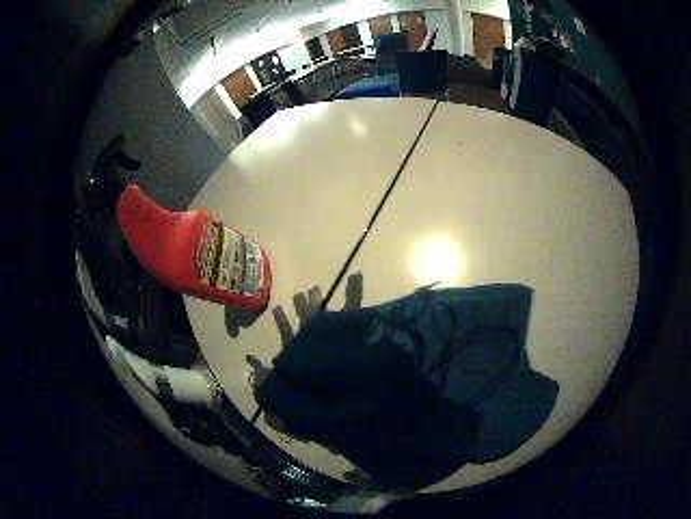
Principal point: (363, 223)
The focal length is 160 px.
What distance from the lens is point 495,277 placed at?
0.150 metres

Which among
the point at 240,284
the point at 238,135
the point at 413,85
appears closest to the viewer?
the point at 240,284

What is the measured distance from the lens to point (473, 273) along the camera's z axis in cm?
15.9

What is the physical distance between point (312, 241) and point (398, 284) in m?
0.135

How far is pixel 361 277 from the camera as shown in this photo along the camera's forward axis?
0.189 metres

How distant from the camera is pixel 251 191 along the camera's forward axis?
0.350 metres

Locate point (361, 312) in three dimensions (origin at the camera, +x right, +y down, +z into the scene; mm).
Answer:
(-5, 79, 124)

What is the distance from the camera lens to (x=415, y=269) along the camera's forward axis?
0.180 meters

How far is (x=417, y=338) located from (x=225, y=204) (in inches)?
20.77

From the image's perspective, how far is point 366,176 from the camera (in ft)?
0.890

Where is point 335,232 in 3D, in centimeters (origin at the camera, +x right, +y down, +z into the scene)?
(-4.5, 2.0, 22.6)

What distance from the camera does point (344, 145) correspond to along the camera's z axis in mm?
340

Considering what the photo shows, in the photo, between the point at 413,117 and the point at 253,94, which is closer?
the point at 413,117

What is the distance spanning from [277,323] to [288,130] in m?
0.578

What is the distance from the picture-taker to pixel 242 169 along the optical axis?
0.442 metres

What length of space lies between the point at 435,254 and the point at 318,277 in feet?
0.489

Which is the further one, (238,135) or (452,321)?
(238,135)

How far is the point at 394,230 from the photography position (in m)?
0.212

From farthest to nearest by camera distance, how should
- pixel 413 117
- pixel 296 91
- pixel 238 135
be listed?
1. pixel 238 135
2. pixel 296 91
3. pixel 413 117

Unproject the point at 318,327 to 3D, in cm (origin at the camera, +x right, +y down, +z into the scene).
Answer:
(-4.3, 9.7, 12.3)

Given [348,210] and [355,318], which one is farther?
[348,210]

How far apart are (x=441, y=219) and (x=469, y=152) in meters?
0.160

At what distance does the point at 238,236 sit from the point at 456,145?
0.395m
